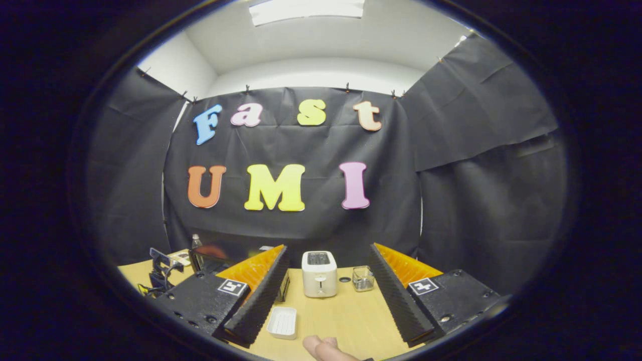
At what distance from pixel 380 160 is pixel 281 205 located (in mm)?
685

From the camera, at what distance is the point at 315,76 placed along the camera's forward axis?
115.0 cm

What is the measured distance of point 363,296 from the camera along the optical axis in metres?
0.47

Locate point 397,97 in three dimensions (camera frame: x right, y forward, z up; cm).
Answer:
(65.5, 109.3, 85.6)

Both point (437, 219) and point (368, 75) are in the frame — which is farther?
point (368, 75)

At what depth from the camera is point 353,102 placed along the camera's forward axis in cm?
107.4

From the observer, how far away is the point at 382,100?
1.09 meters

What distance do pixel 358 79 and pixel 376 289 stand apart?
172.6 cm

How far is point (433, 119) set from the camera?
753 mm

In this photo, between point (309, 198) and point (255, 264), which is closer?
point (255, 264)

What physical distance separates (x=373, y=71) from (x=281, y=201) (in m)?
1.64

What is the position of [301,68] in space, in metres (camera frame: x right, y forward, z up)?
(-0.199, 1.172, 1.272)

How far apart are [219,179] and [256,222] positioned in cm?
38.1

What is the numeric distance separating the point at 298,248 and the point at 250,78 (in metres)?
1.61

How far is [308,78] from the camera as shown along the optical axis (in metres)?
1.14

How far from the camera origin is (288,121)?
1002 mm

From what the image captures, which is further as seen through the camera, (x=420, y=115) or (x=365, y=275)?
(x=420, y=115)

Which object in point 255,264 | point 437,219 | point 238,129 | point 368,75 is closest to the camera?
point 255,264

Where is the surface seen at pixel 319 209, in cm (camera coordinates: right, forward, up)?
(-1.7, 90.4, -16.1)

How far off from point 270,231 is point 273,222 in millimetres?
64

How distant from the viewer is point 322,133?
3.288 ft

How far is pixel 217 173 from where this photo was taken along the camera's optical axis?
86.5cm

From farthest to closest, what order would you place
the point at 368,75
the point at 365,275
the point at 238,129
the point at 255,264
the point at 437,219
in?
the point at 368,75, the point at 238,129, the point at 437,219, the point at 365,275, the point at 255,264
